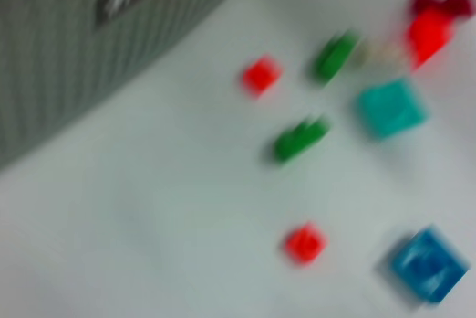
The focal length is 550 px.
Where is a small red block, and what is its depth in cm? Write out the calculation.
Location: (306, 242)
Edge pixels: (292, 258), (318, 231)
Size in the image = √((318 − 292)² + (258 − 231)²) = 37 px
Real size ≈ 2.1 cm
Distance from the camera = focal length × real size ÷ size in the image = 550 × 2.1 ÷ 37 = 31.2 cm
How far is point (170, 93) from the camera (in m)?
0.311
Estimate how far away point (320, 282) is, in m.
0.294
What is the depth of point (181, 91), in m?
0.313
